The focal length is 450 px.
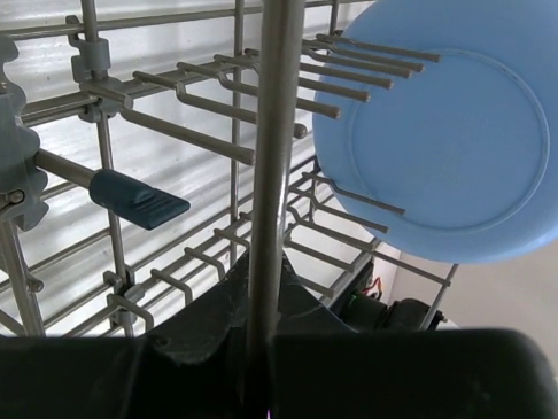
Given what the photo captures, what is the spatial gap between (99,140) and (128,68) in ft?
0.134

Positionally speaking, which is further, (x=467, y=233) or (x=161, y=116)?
(x=467, y=233)

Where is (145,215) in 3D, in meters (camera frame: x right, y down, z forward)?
(-0.041, 0.002, 0.138)

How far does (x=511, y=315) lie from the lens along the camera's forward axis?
873 mm

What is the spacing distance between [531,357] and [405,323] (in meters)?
0.686

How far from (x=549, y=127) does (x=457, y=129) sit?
0.166 ft

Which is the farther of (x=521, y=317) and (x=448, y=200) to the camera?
(x=521, y=317)

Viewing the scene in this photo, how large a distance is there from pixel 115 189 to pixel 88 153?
81 millimetres

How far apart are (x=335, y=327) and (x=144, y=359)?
0.048 metres

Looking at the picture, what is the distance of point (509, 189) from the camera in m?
0.281

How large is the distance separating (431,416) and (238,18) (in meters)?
0.272

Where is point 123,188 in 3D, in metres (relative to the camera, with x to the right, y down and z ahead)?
(-0.049, -0.007, 0.142)

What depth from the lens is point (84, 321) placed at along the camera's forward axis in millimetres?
242

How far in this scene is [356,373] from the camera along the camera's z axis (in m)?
0.032

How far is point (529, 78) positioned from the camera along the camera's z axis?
0.839 feet

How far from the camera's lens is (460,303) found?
92.1 cm

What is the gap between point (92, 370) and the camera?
0.108 ft

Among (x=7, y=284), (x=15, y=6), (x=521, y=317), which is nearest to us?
(x=15, y=6)

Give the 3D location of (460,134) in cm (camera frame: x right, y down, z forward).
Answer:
(11.4, -4.7, 28.1)

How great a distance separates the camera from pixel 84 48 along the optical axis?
177mm

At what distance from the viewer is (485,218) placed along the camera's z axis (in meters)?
0.293

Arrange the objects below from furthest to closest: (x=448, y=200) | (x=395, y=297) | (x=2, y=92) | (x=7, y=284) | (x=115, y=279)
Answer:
(x=395, y=297), (x=448, y=200), (x=115, y=279), (x=7, y=284), (x=2, y=92)

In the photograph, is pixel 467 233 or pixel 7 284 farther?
pixel 467 233
